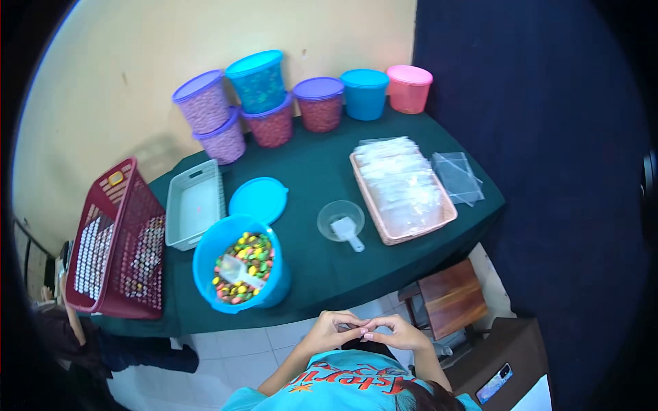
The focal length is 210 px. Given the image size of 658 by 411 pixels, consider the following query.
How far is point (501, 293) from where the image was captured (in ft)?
2.17

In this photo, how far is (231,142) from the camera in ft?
2.35

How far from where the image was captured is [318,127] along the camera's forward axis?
829 mm

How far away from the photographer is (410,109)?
855 mm

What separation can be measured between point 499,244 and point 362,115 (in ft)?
2.69

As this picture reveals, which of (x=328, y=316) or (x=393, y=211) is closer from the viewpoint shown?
(x=328, y=316)

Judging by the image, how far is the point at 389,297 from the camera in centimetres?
114.0

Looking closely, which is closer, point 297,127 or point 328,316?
point 328,316

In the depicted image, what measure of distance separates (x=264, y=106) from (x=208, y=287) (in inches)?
23.22

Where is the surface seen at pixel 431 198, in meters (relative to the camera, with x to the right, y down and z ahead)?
(0.279, -0.002, 0.562)

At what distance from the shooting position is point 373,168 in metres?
0.61

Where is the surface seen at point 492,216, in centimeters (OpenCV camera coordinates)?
(63.8, 7.2, 67.1)

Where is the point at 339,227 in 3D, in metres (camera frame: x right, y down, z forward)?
(0.013, 0.078, 0.574)

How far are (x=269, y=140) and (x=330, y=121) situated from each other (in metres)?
0.26

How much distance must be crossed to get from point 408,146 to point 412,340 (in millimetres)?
549

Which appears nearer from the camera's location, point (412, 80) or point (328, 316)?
point (328, 316)

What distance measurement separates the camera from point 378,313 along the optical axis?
1.09 metres

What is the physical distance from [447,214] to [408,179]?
0.518 ft

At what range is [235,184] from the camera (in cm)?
80.2

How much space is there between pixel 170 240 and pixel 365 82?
92.9 cm

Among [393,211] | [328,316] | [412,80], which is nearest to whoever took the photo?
[328,316]

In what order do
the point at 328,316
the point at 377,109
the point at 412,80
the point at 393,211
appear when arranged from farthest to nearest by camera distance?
the point at 377,109 > the point at 412,80 > the point at 393,211 > the point at 328,316

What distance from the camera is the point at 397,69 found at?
796 millimetres
